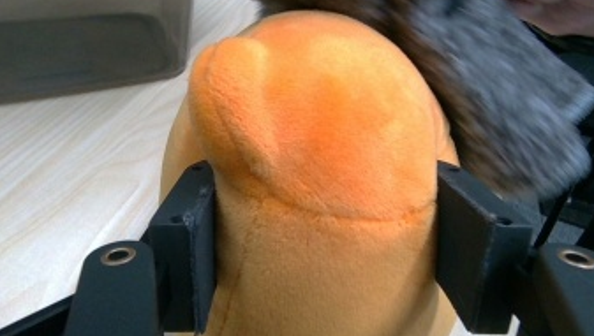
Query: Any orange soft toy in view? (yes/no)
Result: Yes
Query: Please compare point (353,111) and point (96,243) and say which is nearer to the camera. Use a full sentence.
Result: Of point (353,111) and point (96,243), the one in front from the camera's view is point (353,111).
